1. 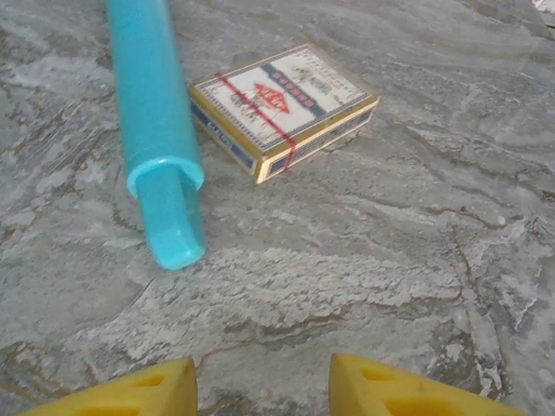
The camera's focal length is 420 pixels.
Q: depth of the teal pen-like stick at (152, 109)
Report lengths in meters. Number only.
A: 0.177
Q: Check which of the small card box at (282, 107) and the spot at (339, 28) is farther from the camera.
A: spot at (339, 28)
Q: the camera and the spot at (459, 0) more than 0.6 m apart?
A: No
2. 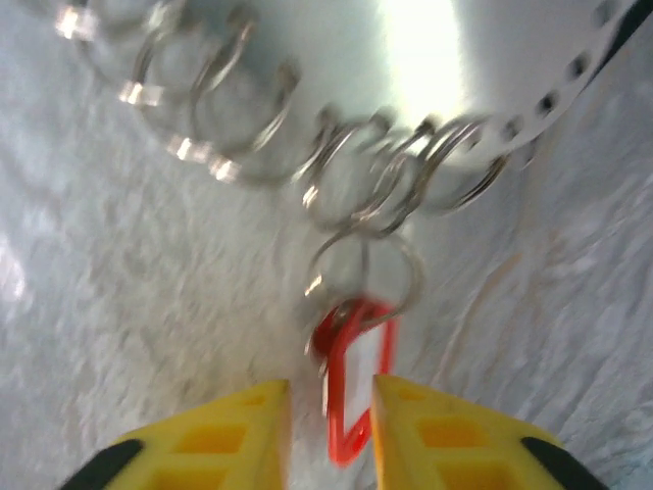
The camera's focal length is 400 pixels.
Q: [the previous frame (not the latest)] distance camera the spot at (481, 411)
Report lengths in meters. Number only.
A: 0.066
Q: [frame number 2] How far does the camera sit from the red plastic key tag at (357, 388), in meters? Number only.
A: 0.106
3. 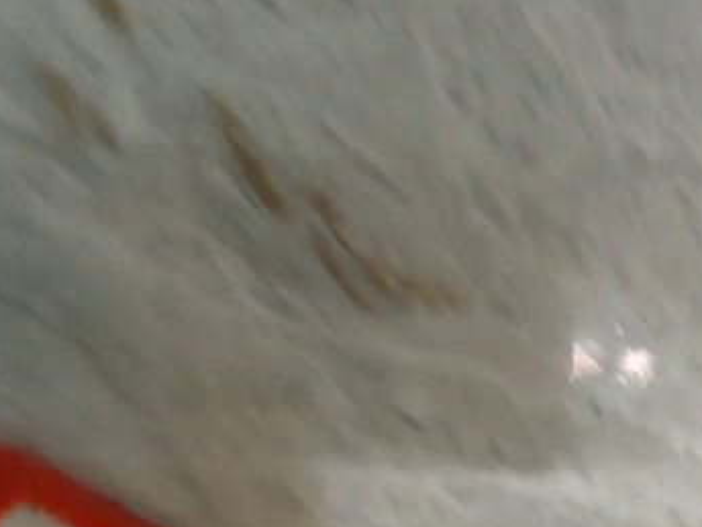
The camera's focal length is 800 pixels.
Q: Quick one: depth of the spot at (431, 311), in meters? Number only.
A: 0.089
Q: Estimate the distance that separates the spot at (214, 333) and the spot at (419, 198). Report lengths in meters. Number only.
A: 0.026
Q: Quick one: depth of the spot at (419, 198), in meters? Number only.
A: 0.084
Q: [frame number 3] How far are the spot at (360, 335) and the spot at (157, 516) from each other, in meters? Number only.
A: 0.031
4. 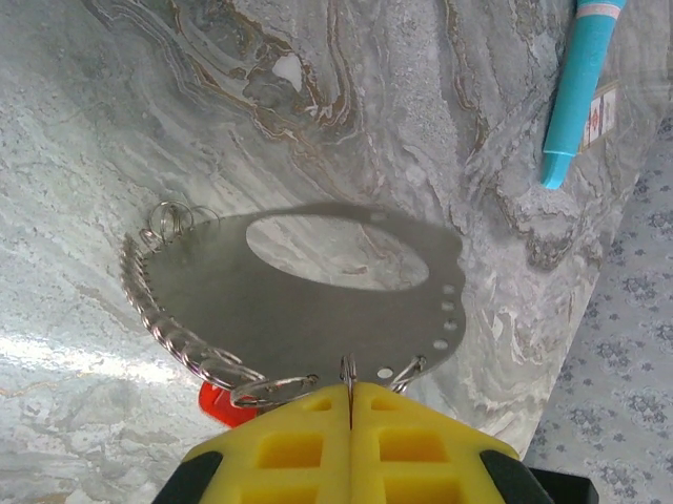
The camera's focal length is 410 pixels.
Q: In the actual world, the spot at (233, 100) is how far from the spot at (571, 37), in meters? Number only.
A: 0.369
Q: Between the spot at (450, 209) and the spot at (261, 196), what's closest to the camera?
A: spot at (261, 196)
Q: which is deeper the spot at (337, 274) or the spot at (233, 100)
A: spot at (337, 274)
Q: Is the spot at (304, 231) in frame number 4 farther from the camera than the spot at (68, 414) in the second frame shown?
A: Yes
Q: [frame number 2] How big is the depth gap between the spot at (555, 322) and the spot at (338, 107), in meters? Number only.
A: 0.051
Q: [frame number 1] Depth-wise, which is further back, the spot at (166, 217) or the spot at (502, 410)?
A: spot at (166, 217)
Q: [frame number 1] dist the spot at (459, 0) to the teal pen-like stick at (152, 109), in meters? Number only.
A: 0.323
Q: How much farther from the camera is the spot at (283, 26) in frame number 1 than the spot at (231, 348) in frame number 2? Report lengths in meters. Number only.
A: 0.204
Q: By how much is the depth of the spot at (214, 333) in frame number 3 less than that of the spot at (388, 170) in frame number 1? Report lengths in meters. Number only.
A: 0.142
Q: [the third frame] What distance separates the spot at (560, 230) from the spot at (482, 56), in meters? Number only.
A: 0.021
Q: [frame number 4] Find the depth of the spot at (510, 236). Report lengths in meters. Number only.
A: 0.441
